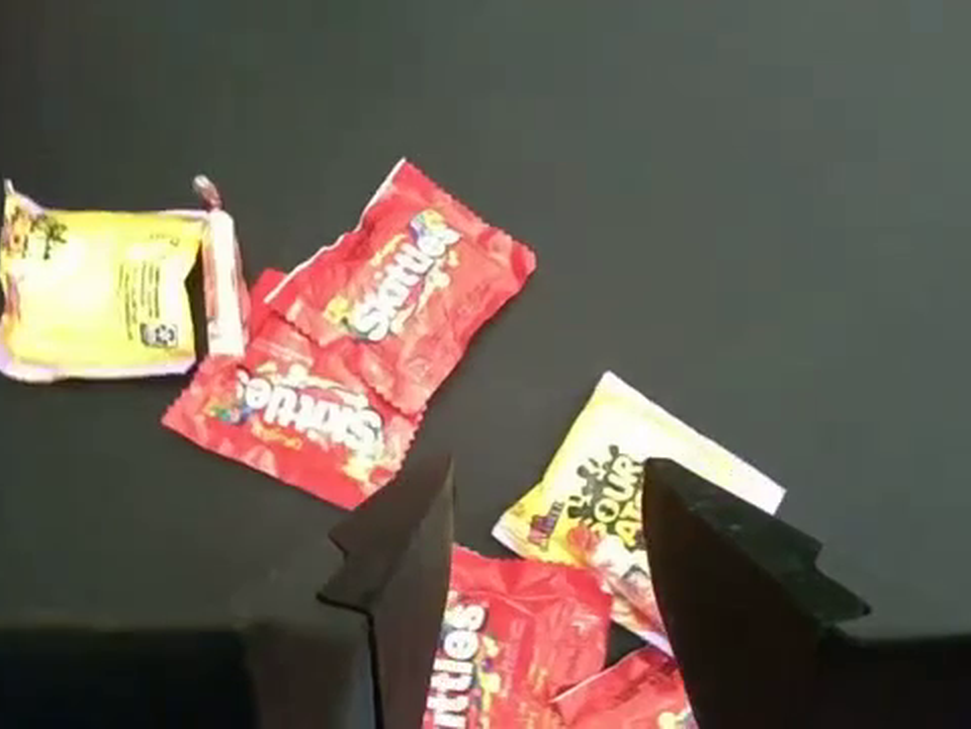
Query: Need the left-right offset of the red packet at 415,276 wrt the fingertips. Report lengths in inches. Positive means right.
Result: -1.7
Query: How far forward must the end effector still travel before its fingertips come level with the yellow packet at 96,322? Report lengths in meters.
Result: 0.130
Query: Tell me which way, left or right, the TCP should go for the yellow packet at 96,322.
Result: left
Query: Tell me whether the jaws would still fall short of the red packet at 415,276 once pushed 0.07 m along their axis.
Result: Yes
